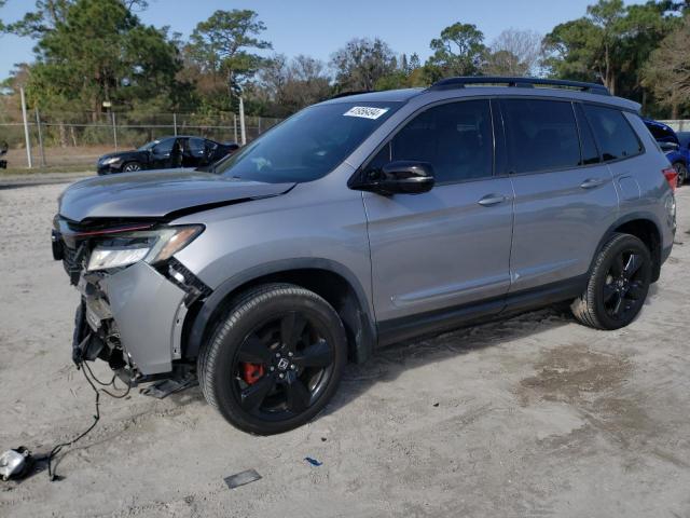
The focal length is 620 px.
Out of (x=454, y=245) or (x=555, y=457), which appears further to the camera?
(x=454, y=245)

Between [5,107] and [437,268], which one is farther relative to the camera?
[5,107]

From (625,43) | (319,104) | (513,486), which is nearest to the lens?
(513,486)

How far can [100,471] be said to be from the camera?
3055 millimetres

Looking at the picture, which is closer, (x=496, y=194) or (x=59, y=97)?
(x=496, y=194)

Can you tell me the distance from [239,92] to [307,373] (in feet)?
186

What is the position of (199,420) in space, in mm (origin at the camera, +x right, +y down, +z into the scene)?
(-835, 928, 3549)

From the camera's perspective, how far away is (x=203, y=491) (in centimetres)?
290

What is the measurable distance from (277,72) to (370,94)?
2354 inches

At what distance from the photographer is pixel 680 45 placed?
3903 centimetres

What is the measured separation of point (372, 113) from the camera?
384 centimetres

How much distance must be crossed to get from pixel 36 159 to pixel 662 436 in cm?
3154

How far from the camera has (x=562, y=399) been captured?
380 centimetres

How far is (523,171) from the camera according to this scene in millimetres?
4199

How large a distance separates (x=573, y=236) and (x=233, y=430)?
2731 millimetres

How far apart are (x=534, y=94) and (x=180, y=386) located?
10.2 feet

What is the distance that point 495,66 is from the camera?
6112cm

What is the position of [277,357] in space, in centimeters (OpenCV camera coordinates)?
(-36, 53, 329)

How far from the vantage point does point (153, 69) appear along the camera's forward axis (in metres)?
39.1

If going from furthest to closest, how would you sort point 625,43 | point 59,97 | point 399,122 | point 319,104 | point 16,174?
point 625,43
point 59,97
point 16,174
point 319,104
point 399,122

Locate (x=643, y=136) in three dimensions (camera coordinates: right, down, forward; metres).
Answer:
(2.47, -1.02, 5.11)

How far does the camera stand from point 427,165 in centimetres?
338

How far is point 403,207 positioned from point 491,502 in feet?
5.39
